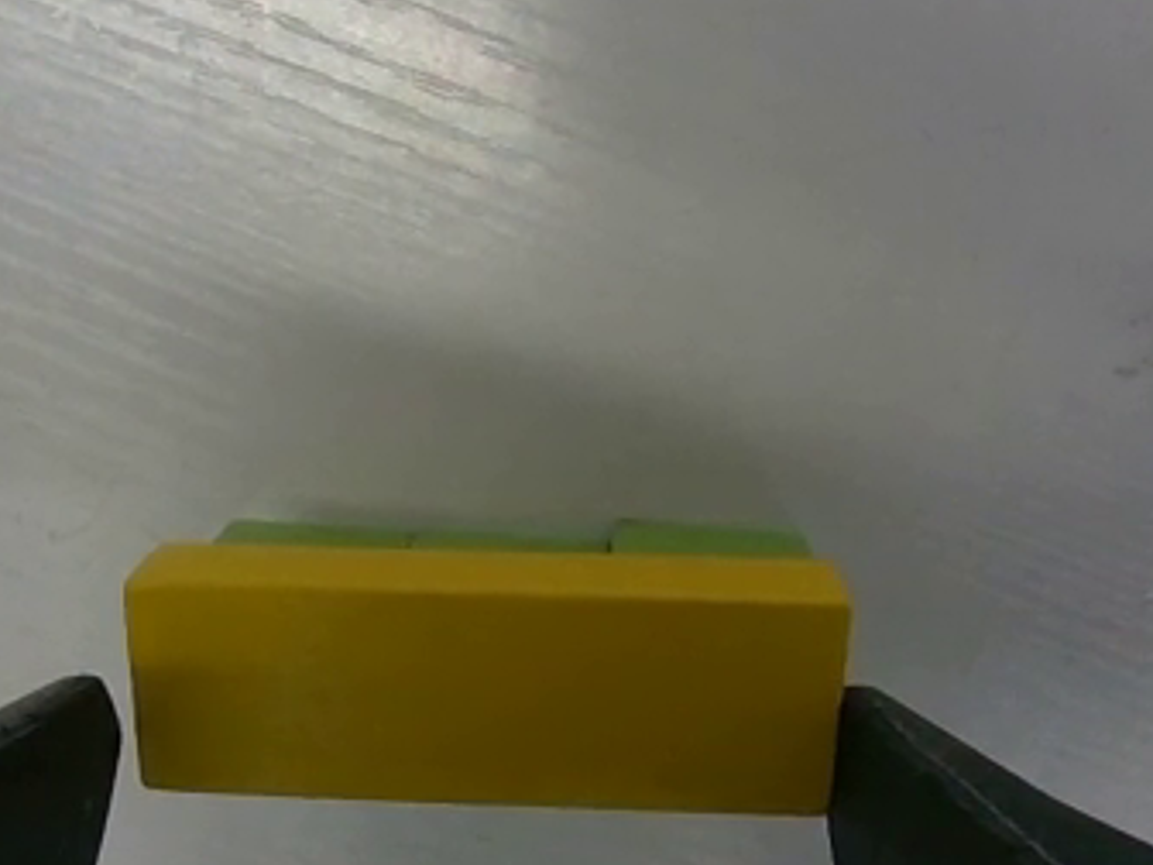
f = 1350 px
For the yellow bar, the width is 3 centimeters.
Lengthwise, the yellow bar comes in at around 7 centimeters.
